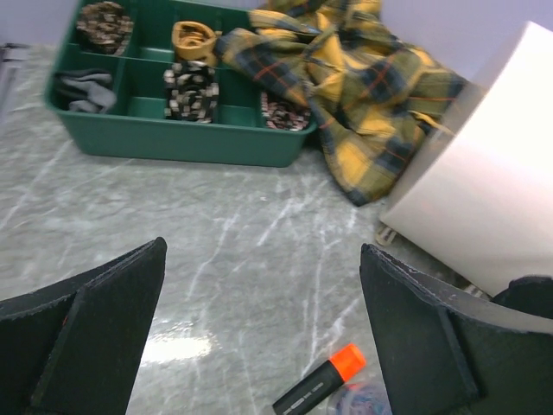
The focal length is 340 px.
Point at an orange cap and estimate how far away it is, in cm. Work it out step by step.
Pixel: (348, 360)
Edges: (337, 370), (360, 353)
Apparent size = √((360 − 337)² + (370 − 353)²) = 29 px
Real size ≈ 3.1 cm
Distance from the camera = focal length × real size ÷ apparent size = 340 × 3.1 ÷ 29 = 36.3 cm
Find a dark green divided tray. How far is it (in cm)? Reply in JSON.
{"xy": [135, 130], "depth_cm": 38.0}
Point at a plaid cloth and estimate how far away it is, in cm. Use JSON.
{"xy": [375, 92], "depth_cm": 44.1}
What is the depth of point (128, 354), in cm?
11.2
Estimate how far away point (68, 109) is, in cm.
37.7
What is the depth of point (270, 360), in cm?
35.2
